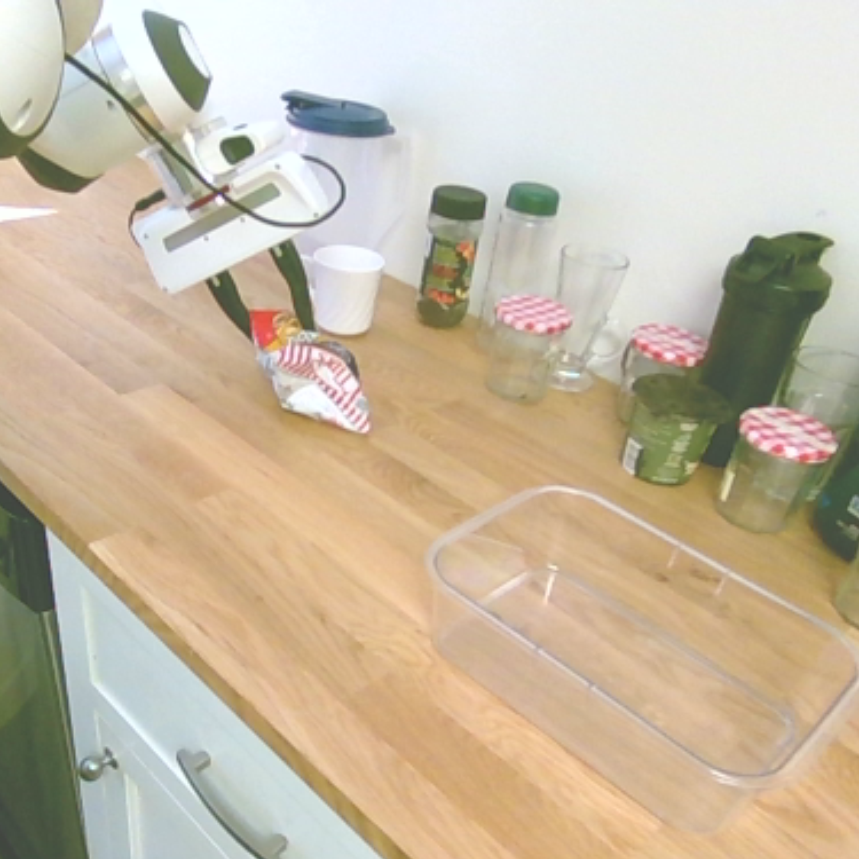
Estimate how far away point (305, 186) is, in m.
0.844
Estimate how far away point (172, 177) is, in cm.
84.7
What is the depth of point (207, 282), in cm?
93.2
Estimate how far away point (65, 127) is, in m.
0.741
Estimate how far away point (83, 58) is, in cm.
72.8
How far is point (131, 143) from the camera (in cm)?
76.4
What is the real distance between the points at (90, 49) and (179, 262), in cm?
22.6
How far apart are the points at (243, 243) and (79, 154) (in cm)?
18.4
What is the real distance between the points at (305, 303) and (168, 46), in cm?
26.6
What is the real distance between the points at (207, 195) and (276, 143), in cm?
8.2
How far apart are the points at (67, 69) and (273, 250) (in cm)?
24.3
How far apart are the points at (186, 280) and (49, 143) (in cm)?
21.3
